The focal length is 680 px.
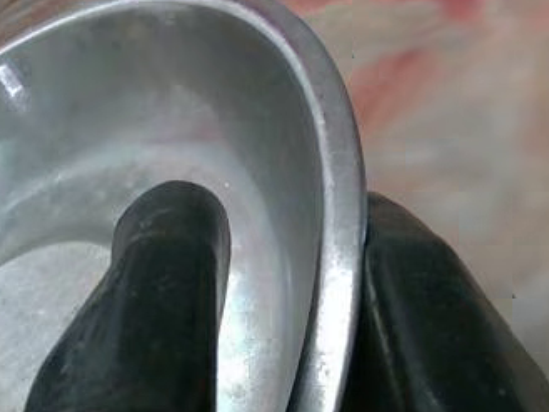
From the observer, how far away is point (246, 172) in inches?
5.76

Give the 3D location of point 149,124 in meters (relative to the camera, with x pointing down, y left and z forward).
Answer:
(-0.020, 0.032, 0.172)

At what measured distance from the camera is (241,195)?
0.15 metres

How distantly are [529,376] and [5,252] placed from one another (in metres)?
0.16

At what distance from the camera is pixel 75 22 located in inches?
6.77

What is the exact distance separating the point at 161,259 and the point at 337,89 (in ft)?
0.14

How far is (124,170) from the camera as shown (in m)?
0.17

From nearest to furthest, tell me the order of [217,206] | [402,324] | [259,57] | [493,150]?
[402,324], [217,206], [259,57], [493,150]

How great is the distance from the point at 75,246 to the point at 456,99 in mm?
112

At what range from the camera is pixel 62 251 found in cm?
17.2

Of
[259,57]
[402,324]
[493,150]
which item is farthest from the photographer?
[493,150]

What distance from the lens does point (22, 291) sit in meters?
0.17

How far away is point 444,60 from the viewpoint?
0.21 metres

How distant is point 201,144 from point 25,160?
0.06 metres

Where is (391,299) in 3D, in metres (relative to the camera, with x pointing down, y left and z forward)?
(0.009, -0.012, 0.067)

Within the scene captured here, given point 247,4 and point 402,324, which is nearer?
point 402,324

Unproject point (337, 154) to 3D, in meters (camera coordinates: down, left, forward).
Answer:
(-0.006, -0.008, 0.089)

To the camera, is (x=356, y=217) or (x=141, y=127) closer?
(x=356, y=217)

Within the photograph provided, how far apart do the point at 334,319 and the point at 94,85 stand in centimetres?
12.8

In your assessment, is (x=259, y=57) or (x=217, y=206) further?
(x=259, y=57)

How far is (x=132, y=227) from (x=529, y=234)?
9.9cm

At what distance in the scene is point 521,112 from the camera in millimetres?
179

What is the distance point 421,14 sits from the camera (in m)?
0.24
